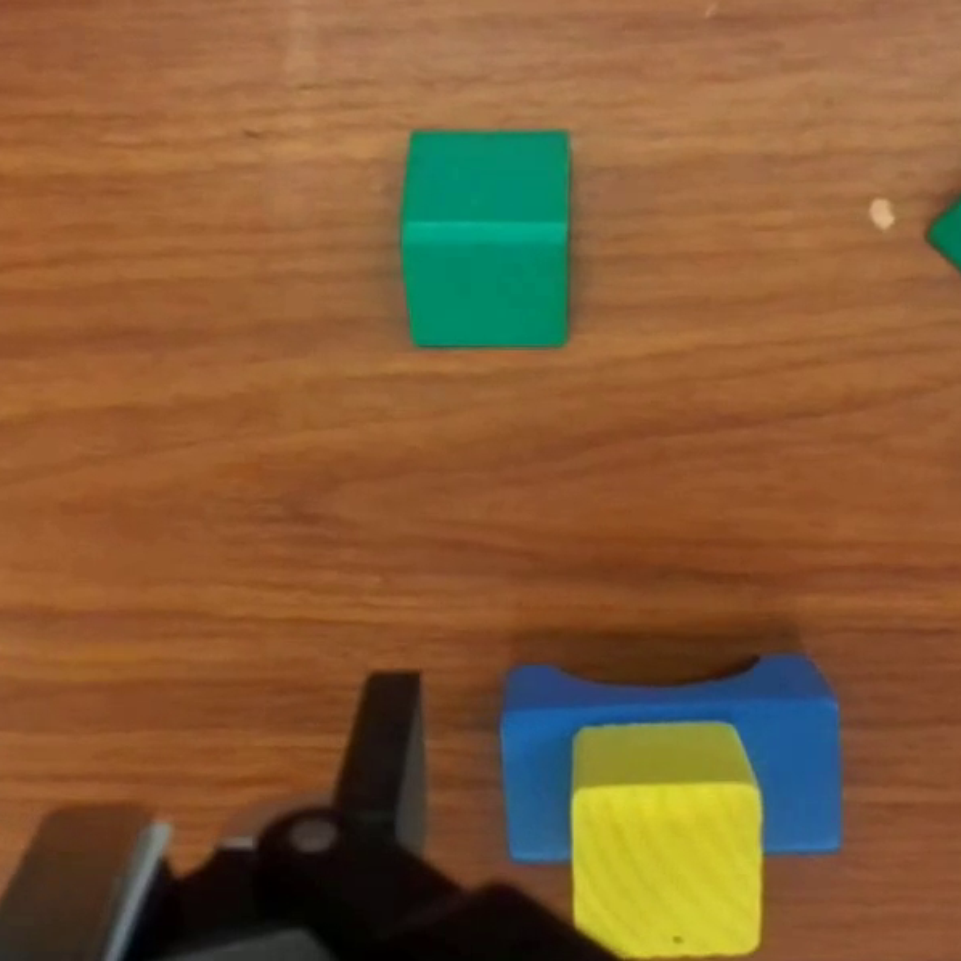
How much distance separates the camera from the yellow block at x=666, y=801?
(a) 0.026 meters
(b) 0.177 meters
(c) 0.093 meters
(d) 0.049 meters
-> (b) 0.177 meters
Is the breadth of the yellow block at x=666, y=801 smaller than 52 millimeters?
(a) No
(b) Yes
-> (b) Yes
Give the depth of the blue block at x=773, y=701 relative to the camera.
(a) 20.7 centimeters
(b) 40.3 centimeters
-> (a) 20.7 centimeters
